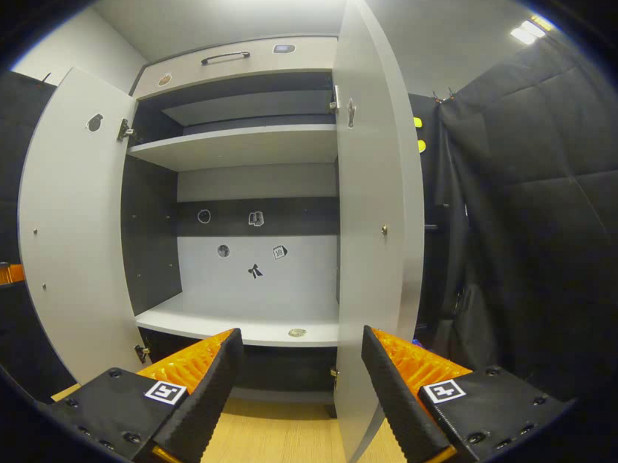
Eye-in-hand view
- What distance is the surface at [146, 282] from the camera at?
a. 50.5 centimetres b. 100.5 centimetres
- a
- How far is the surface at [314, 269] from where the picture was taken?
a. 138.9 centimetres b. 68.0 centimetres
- b
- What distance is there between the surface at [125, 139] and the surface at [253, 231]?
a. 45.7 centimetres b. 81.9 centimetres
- a
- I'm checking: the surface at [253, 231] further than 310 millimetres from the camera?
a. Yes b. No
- a
